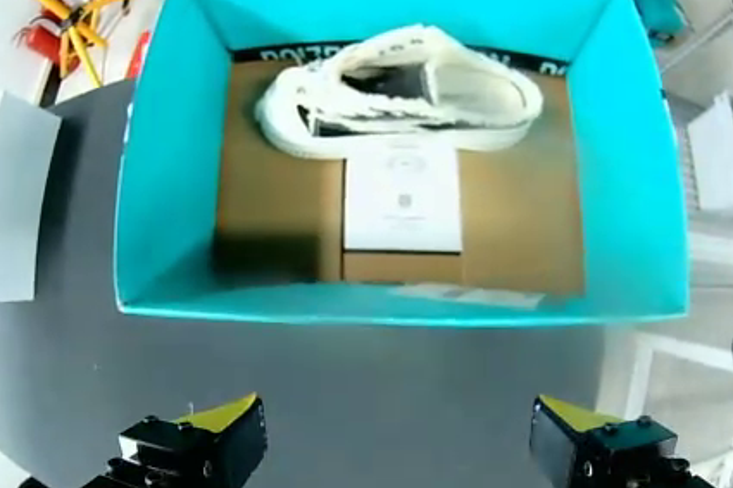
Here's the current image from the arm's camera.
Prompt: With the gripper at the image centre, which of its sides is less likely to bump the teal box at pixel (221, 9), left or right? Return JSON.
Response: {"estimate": "right"}

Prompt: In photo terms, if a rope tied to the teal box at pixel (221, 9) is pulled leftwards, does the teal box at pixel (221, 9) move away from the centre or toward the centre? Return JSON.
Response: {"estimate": "away from the centre"}

